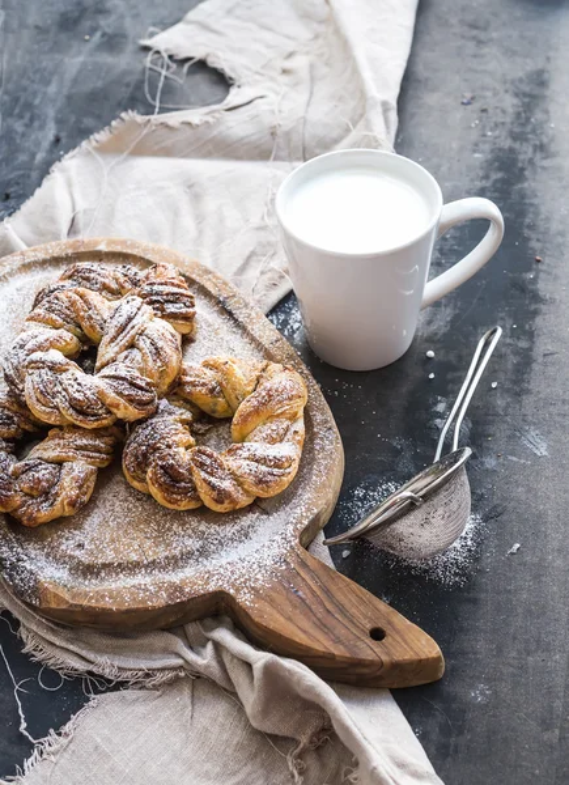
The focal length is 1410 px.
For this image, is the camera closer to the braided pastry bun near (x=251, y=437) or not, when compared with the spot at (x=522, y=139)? Yes.
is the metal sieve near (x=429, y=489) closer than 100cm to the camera Yes.
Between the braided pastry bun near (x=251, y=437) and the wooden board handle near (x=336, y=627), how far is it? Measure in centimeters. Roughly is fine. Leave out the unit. 12
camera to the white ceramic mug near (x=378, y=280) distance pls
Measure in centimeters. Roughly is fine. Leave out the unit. 78
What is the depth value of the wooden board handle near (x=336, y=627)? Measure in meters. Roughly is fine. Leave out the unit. 0.70
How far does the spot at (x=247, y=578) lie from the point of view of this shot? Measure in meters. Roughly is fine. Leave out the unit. 0.72
